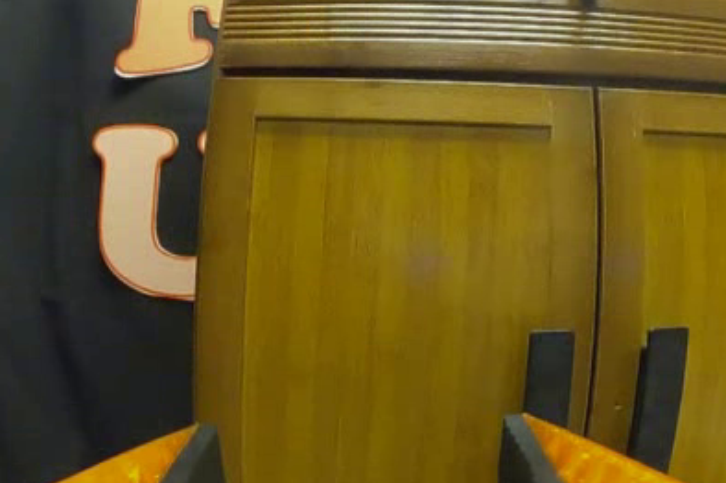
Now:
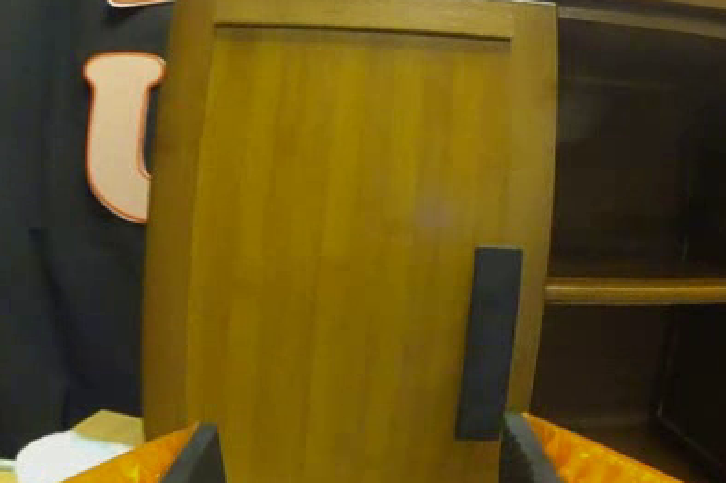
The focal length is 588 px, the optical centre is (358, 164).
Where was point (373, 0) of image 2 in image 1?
[414, 91]
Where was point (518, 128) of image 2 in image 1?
[561, 213]
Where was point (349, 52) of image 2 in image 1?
[394, 144]
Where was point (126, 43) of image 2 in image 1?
[136, 115]
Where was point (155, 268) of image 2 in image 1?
[206, 358]
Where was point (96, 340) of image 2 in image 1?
[116, 411]
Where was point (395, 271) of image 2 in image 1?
[448, 357]
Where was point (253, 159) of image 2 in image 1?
[303, 253]
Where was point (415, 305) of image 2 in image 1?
[468, 387]
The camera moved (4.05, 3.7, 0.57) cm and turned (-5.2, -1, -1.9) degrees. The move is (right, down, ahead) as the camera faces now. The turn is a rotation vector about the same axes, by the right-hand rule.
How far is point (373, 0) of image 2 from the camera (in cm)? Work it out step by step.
Same point in image 1: (414, 91)
Lens distortion: too large to triangulate
Estimated depth ~ 40.8 cm
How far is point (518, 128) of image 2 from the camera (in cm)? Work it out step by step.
Same point in image 1: (561, 213)
Lens distortion: too large to triangulate
Estimated depth ~ 39.7 cm
